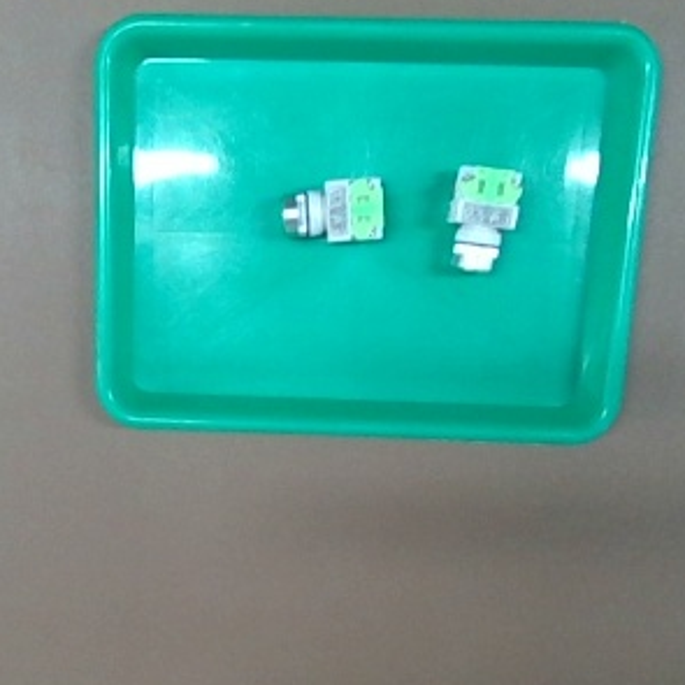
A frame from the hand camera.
Distance of the green tray from the lens? I need it in m. Return JSON.
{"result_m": 0.598}

I'm about to grab the green tray. How wide is it? I need it in m. Return JSON.
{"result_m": 0.340}

